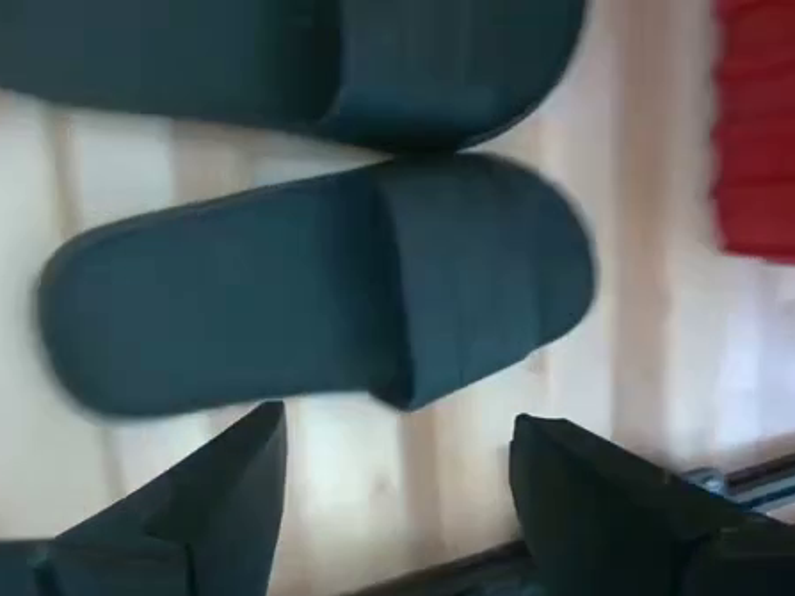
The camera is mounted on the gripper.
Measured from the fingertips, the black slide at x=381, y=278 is 11.7 cm away.
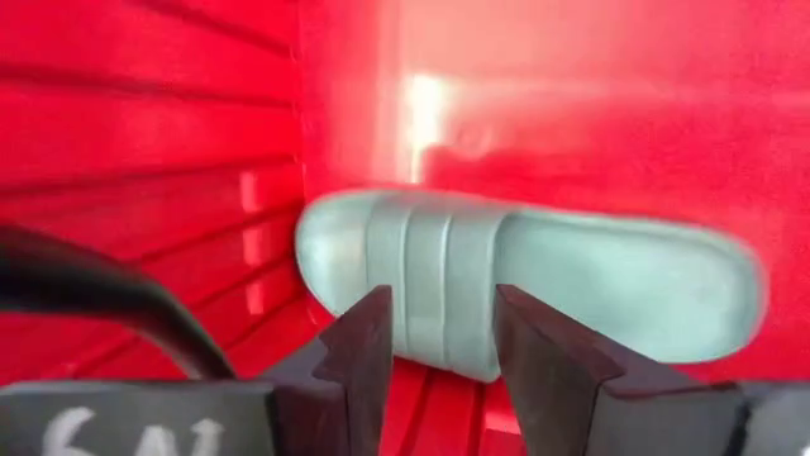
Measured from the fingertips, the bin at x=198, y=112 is 14.6 cm away.
